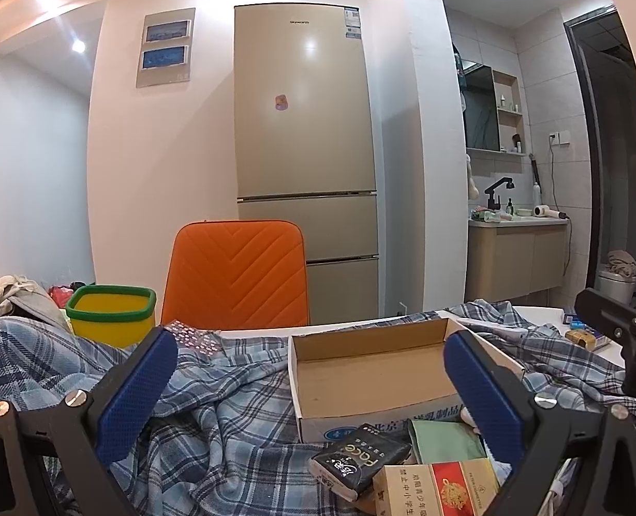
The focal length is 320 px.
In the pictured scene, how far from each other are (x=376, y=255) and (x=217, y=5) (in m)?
1.655

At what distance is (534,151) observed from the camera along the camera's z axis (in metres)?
1.815

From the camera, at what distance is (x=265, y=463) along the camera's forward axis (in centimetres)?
23.0

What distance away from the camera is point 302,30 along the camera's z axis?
1.011 metres

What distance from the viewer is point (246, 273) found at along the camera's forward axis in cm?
72.3

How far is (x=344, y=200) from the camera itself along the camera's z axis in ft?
3.813

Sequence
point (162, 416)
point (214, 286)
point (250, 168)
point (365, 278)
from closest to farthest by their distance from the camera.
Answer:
1. point (162, 416)
2. point (214, 286)
3. point (250, 168)
4. point (365, 278)

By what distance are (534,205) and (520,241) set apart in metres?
0.633

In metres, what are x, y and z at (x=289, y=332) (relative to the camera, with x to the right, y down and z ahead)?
(-0.049, 0.128, 0.531)

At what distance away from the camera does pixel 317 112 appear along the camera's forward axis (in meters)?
1.087

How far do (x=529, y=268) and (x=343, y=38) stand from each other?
1467 mm

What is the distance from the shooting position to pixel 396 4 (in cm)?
118.6

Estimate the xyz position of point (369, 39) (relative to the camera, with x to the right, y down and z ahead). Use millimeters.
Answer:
(317, -1280, 1531)

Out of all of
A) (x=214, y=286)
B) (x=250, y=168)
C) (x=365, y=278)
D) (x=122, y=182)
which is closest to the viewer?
(x=214, y=286)

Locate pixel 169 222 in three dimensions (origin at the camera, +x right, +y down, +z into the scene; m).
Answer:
(-0.781, -0.179, 1.540)

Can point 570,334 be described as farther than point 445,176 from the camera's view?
No

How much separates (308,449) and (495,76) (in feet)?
7.693

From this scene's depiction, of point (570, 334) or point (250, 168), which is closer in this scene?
point (570, 334)

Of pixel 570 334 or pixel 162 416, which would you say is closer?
pixel 162 416

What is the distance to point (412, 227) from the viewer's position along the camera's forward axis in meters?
1.445

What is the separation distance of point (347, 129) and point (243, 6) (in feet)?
2.215

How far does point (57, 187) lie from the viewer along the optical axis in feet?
7.628

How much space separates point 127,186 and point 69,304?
1367mm
